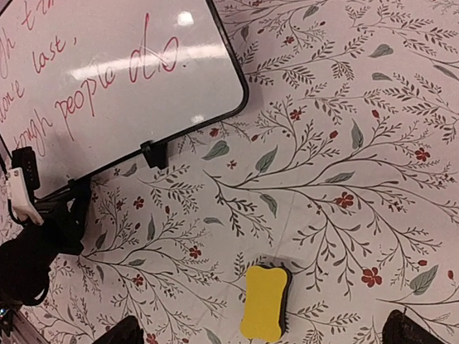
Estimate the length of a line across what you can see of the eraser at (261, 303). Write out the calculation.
True size ≈ 3.6 cm
Edges: (245, 301), (285, 306)
Size in pixels = sqrt((285 - 245)^2 + (306 - 301)^2) = 40 px
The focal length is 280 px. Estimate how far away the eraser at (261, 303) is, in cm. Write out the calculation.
Depth = focal length * true size / size in pixels = 280 * 3.6 / 40 = 25.2 cm
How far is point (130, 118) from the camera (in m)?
0.29
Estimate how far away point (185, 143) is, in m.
0.33
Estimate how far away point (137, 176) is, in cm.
34.5
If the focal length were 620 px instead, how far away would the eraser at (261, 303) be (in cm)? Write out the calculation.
Depth = focal length * true size / size in pixels = 620 * 3.6 / 40 = 55.8 cm
